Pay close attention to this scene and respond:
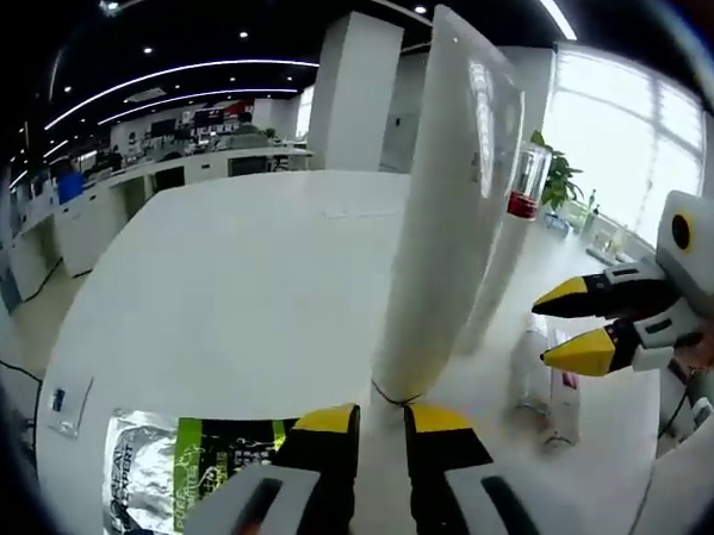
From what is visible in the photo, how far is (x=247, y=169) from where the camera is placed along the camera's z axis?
2543 millimetres

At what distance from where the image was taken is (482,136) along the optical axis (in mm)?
52

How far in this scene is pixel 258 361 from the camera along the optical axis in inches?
6.33

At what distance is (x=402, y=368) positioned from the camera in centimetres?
9.8

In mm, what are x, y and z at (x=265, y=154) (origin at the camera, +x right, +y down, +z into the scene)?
(-883, -1084, 2116)

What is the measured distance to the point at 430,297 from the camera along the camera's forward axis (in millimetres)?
80

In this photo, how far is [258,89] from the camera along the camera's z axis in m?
3.919

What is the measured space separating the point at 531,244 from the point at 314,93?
301.6 cm

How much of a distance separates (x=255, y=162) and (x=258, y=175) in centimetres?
212.2

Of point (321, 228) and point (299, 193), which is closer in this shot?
point (321, 228)

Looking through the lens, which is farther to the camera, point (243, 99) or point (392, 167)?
point (243, 99)

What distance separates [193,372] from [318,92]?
3.101 meters

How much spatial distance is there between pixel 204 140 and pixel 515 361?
5.117m

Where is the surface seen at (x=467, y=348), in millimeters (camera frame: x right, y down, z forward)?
(89, 65, 182)

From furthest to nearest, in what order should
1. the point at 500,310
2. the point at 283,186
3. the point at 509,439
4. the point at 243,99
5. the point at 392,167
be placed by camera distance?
the point at 243,99, the point at 392,167, the point at 283,186, the point at 500,310, the point at 509,439

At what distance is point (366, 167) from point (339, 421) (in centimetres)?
290.1

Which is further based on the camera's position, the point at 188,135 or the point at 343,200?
the point at 188,135

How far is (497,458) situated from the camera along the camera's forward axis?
10.4cm

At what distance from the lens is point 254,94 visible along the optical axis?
3967 millimetres

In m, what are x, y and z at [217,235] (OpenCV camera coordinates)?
(-0.214, -0.053, 0.343)

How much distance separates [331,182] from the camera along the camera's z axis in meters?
0.741

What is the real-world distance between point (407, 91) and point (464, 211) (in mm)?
3804

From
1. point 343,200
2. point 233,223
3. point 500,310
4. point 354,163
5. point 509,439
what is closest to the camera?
point 509,439
